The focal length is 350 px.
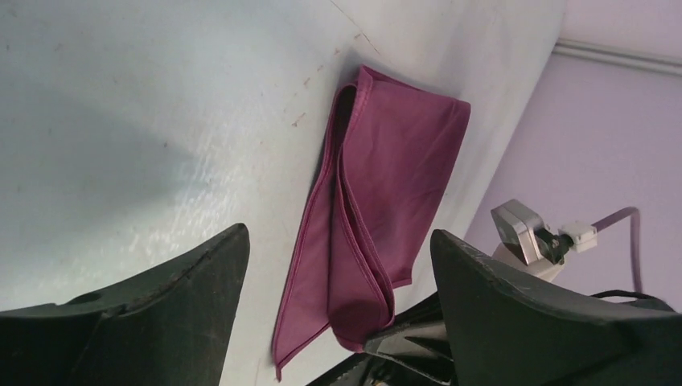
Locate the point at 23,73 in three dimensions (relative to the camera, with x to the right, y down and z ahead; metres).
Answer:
(-0.085, -0.032, 0.091)

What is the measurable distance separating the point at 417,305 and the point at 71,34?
11.29 inches

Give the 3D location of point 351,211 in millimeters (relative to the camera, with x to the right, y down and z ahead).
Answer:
(6, 11, 241)

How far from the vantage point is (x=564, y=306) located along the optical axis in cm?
6.7

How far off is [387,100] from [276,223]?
4.54 inches

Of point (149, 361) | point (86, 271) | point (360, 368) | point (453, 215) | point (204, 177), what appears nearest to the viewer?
point (149, 361)

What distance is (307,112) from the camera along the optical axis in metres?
0.19

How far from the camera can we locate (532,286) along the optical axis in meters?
0.08

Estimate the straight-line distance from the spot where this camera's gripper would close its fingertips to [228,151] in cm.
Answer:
6.3

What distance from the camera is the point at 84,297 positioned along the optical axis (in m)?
0.08

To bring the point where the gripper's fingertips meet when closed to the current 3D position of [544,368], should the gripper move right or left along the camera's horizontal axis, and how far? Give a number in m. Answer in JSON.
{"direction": "right", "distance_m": 0.041}

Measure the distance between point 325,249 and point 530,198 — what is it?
0.74m

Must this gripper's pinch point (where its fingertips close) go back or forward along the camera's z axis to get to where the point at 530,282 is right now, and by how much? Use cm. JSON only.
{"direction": "back", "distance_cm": 6.2}

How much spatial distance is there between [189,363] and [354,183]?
18.6 cm

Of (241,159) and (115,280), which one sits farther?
(241,159)

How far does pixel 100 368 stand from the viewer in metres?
0.06

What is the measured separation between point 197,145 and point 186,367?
8.7 cm

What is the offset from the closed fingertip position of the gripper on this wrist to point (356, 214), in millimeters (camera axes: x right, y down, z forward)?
(11, -4, 91)

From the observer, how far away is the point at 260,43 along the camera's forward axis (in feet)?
0.48

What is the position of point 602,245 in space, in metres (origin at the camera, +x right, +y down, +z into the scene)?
(0.577, 0.113, 0.758)

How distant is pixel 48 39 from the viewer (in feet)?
0.30

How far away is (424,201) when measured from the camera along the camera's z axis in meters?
0.41

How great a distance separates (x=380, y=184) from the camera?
0.30 metres

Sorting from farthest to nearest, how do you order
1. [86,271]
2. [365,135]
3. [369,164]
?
[369,164] → [365,135] → [86,271]

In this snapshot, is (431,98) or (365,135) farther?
(431,98)

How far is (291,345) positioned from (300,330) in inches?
0.56

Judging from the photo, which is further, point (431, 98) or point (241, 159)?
point (431, 98)
